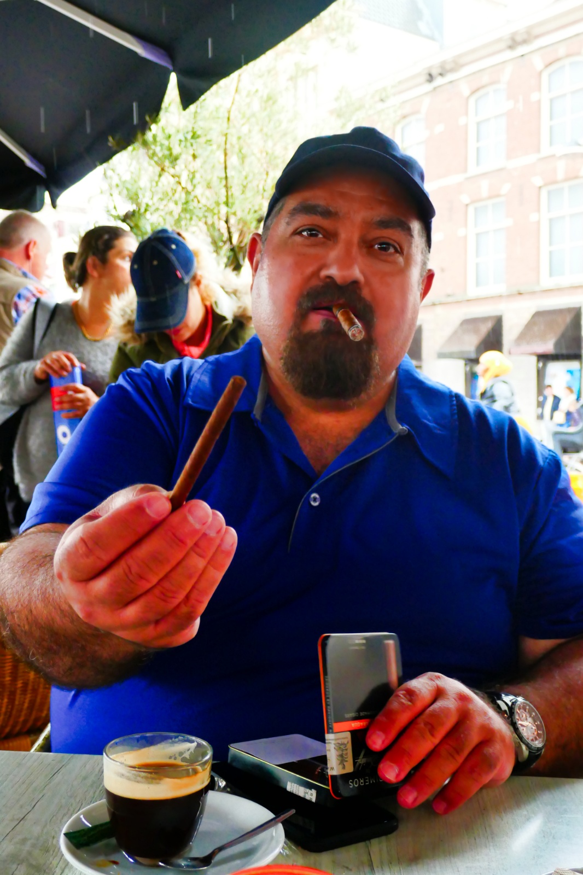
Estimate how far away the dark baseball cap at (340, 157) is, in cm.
87.0
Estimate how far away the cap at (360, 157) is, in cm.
87.0
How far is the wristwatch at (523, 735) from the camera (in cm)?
69.8
